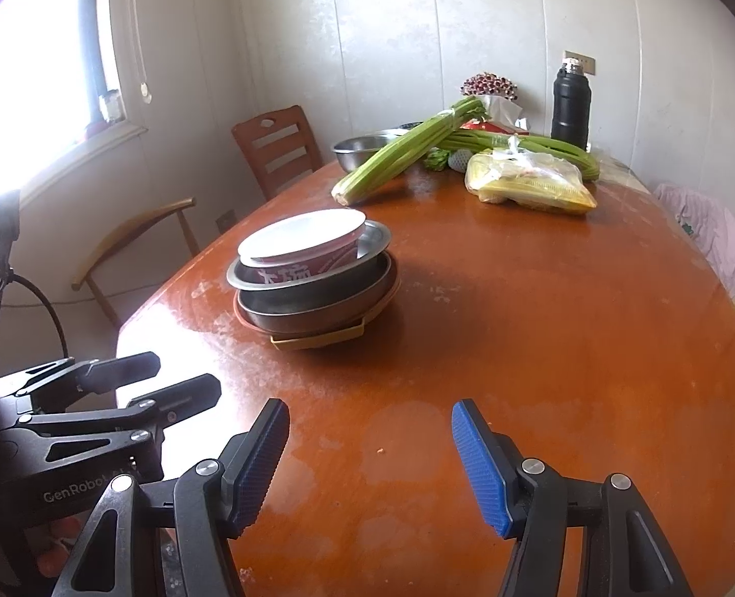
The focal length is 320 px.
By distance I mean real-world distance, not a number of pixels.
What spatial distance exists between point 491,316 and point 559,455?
0.139m

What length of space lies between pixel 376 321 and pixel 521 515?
0.746 feet

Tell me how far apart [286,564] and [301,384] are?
135 mm

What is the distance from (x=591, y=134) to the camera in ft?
2.786

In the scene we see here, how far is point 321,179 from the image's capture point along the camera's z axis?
63.0 centimetres

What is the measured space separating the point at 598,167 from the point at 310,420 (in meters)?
0.754

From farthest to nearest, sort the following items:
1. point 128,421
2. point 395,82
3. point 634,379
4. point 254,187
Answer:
1. point 254,187
2. point 395,82
3. point 634,379
4. point 128,421

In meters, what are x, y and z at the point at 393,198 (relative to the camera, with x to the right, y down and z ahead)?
(0.041, -0.163, 0.497)

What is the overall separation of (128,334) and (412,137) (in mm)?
524

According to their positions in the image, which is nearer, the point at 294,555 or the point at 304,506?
the point at 294,555

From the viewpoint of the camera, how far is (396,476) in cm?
17.1

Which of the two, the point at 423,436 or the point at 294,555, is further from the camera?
the point at 423,436

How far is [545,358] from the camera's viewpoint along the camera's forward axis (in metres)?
0.224

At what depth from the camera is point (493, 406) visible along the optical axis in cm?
20.0

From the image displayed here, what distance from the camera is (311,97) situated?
1.161 m

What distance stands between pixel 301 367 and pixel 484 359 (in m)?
0.147

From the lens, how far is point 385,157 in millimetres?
469

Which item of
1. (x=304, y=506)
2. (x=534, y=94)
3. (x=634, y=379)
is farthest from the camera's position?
(x=534, y=94)

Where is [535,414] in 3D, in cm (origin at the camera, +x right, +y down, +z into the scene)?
(11.8, 8.0, 18.8)

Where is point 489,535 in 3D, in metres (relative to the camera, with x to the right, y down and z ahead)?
(0.070, 0.133, 0.132)

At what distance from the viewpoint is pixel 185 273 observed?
0.401 meters

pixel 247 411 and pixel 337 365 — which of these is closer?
pixel 247 411

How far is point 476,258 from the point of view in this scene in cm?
34.0
